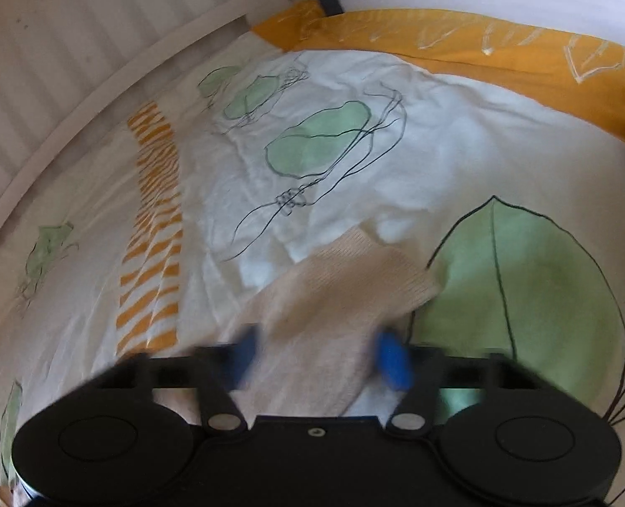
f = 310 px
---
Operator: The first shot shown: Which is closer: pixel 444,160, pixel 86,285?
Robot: pixel 444,160
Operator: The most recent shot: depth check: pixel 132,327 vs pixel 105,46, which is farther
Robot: pixel 105,46
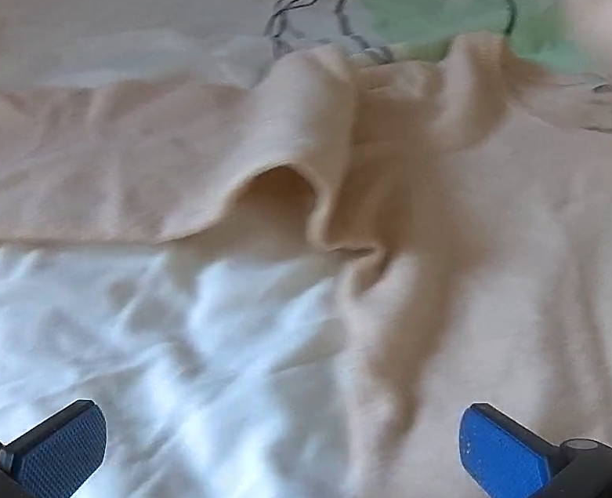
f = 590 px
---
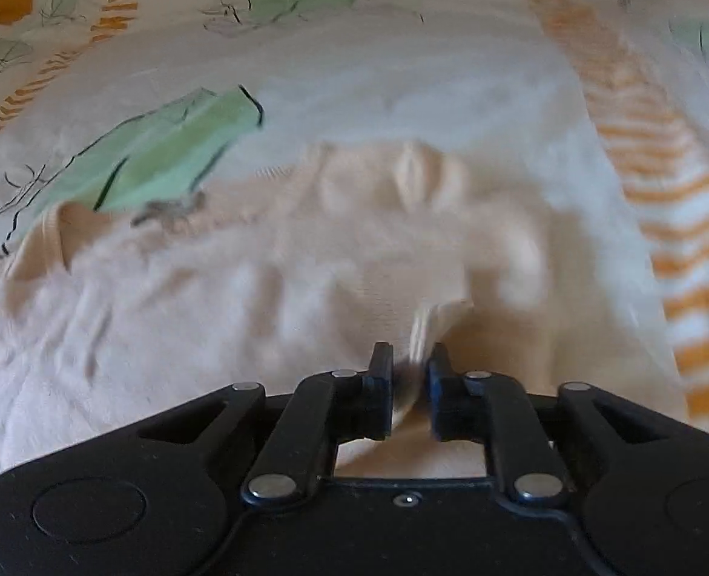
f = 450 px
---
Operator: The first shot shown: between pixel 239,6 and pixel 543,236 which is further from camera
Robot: pixel 239,6
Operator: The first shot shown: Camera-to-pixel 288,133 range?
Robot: 33 centimeters
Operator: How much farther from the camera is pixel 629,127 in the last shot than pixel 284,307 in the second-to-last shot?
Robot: 6 centimeters
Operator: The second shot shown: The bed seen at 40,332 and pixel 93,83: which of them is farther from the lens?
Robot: pixel 93,83
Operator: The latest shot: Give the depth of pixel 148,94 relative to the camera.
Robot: 44 centimeters
